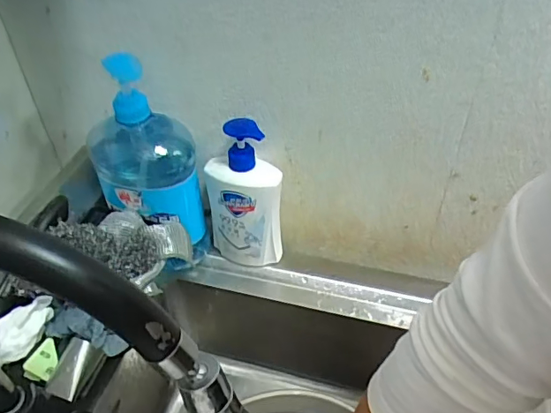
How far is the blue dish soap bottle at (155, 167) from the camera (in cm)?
57.6
